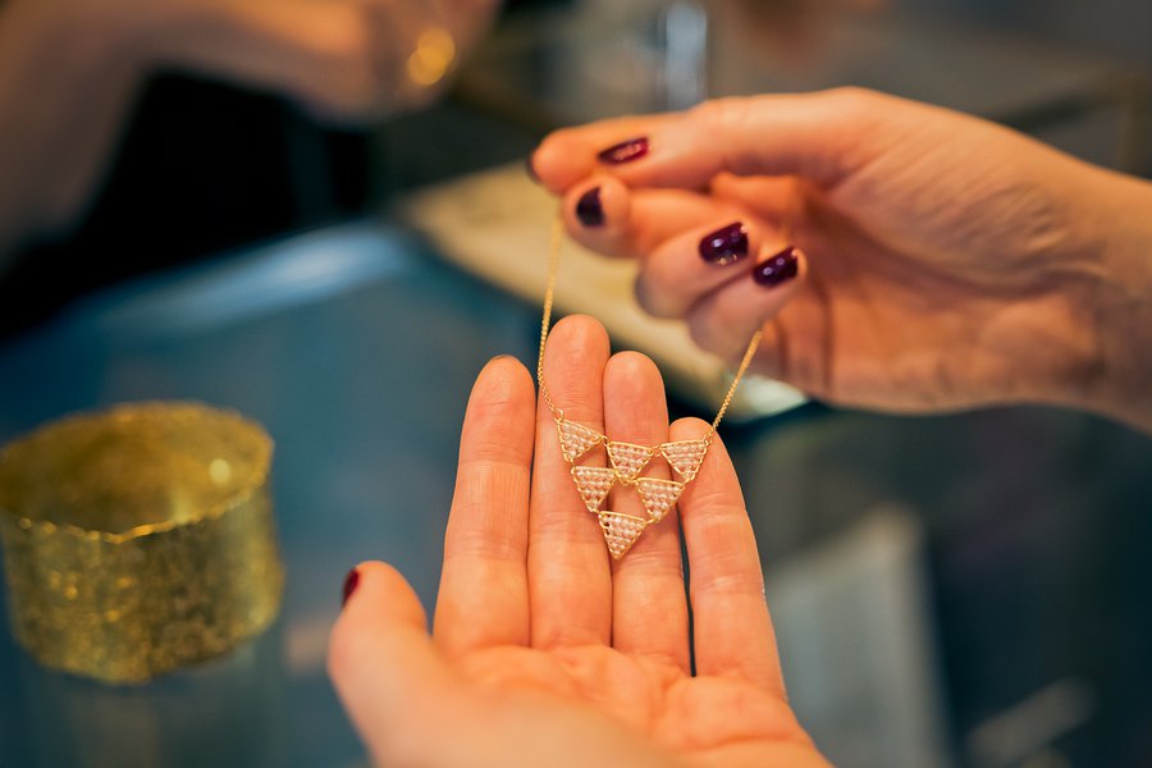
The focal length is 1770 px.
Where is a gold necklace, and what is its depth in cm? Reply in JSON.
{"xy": [621, 451], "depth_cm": 37.3}
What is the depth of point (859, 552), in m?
0.545
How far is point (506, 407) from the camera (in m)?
0.360
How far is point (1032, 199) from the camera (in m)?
0.428
